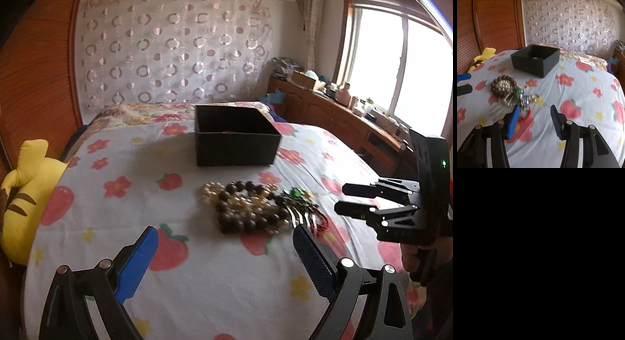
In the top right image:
Input: Please compare the spot at [505, 138] and the flowered bedspread at [587, 97] and say which is nearer to the camera.
Output: The spot at [505, 138]
Input: How far is the beads at [503, 86] from where the picture was taken, in inches?
Output: 7.3 inches
Input: Depth estimate for the spot at [524, 60], please. [inches]
Output: 8.9 inches
Input: What margin of depth does the spot at [590, 111] have over the spot at [581, 147], in inches?
Output: 2.0 inches
Input: please estimate depth for the spot at [501, 103]
[inches]
Output: 6.6 inches
Input: How far does the spot at [562, 103] lie from the point of view of this shot, in inches?
Output: 6.6 inches
Input: Compute the depth of the spot at [532, 101] in camera coordinates. [inches]
Output: 6.9 inches
